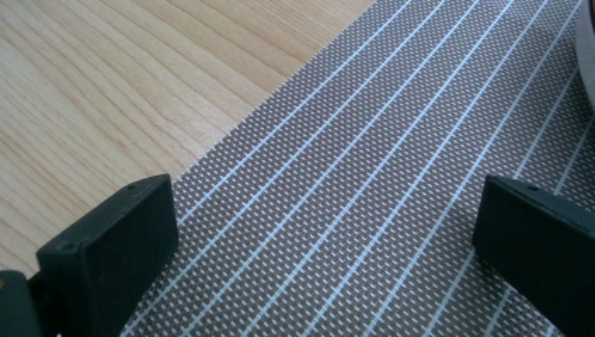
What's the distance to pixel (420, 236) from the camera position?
9.5 centimeters
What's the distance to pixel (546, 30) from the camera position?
13.7 centimeters
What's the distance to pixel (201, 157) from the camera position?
10.9 centimeters
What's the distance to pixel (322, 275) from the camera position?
9.0 centimeters
